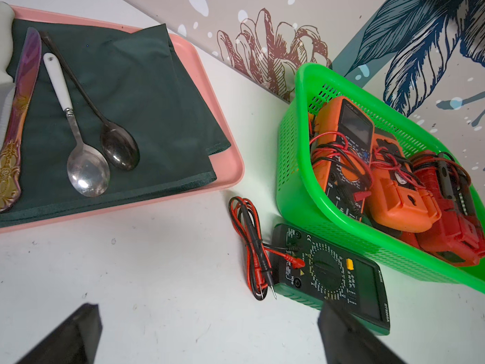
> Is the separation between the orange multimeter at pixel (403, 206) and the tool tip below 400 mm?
Yes.
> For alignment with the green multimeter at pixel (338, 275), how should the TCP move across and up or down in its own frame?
Right: 16 cm; down: 14 cm.
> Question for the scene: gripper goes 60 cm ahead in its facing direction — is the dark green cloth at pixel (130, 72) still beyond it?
No.
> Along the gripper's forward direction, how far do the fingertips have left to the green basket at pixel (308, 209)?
17 cm.
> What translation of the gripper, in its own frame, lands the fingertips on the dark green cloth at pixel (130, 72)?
Left: 11 cm; up: 7 cm; forward: 28 cm.
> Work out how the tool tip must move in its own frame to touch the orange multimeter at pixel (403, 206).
Right: 25 cm; down: 8 cm; forward: 19 cm.
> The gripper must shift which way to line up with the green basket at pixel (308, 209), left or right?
Right.
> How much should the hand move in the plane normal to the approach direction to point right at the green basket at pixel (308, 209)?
Right: 12 cm; down: 7 cm.
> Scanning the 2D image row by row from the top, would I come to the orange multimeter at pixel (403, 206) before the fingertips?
Yes.
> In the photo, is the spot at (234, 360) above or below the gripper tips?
Below.
